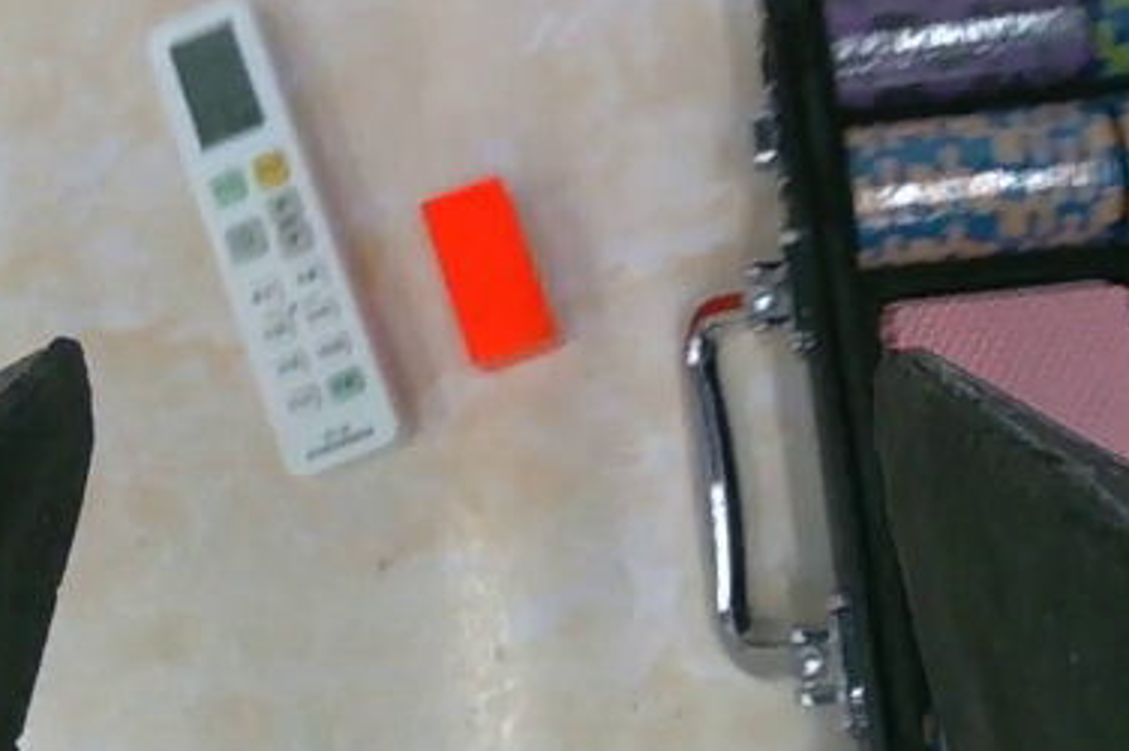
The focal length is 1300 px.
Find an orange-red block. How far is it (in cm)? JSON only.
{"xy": [484, 268], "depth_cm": 37.2}
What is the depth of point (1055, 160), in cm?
33.5
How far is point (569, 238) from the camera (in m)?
0.396
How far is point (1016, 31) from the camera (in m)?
0.346
